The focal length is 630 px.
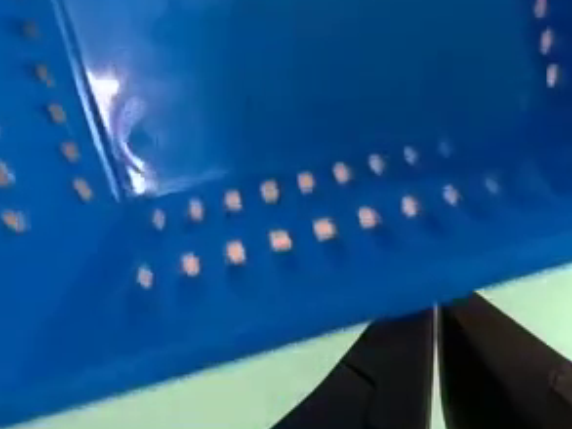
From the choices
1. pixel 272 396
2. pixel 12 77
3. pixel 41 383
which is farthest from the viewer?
pixel 272 396

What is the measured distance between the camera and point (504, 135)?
0.436ft

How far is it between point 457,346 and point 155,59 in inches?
3.48

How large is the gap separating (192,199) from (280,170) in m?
0.02

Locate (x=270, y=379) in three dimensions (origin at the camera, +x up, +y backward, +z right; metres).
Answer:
(-0.078, -0.307, -0.006)

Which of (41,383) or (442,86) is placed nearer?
(41,383)

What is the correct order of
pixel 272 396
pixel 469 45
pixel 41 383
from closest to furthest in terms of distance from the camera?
pixel 41 383, pixel 469 45, pixel 272 396

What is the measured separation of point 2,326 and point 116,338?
1.5cm

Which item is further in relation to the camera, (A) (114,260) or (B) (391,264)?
(A) (114,260)

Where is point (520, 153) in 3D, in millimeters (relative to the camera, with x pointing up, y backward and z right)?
(12, -121, 46)

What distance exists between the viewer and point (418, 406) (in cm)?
6.4

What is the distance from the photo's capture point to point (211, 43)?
13.6 centimetres

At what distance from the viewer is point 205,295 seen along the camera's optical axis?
0.322 ft

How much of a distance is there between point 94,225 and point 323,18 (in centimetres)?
6.2

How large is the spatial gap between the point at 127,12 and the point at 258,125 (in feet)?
0.11

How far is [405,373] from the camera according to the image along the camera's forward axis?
7.1 cm

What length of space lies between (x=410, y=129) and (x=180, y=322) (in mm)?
71

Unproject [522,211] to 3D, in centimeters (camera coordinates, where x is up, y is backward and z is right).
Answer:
(0.0, -9.6, 3.7)

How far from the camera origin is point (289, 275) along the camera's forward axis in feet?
0.32

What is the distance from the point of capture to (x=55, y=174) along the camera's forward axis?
0.391 feet

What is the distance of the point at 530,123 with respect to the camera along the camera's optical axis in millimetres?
135

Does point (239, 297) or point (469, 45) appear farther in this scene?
point (469, 45)

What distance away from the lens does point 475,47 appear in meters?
0.14
